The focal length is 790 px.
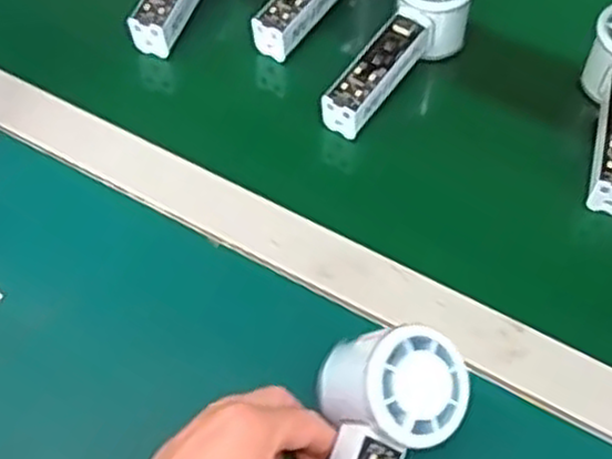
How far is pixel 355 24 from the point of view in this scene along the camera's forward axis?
0.670 metres

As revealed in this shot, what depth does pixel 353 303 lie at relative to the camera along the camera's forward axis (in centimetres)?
47.7

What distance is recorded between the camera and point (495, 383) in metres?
0.453

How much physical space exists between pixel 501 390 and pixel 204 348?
265 mm

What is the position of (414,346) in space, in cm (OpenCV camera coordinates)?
(5.3, 5.7, 38.1)

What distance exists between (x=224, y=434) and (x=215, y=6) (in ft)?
1.372

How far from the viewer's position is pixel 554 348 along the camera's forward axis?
0.454 metres

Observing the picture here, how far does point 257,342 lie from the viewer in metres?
0.623

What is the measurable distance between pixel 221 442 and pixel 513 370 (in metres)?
0.192

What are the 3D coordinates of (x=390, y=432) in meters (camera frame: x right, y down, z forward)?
(0.040, 0.095, 0.368)

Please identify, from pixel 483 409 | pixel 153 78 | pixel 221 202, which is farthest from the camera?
pixel 153 78

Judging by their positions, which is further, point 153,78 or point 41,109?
point 153,78

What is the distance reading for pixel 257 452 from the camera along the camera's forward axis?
0.350m

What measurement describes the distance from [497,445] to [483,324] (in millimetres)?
70

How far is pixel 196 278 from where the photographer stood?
0.620 meters

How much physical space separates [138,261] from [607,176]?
0.348 m

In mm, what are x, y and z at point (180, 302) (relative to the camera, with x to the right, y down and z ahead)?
(-97, 56, 626)

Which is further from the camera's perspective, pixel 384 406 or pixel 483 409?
pixel 483 409

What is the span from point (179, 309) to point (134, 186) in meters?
0.135

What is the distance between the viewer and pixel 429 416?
37.6 centimetres

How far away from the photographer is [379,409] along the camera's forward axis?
36.6cm

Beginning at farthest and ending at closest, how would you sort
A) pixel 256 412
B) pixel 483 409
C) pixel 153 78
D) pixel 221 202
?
1. pixel 153 78
2. pixel 221 202
3. pixel 483 409
4. pixel 256 412

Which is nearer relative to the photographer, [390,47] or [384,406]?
[384,406]
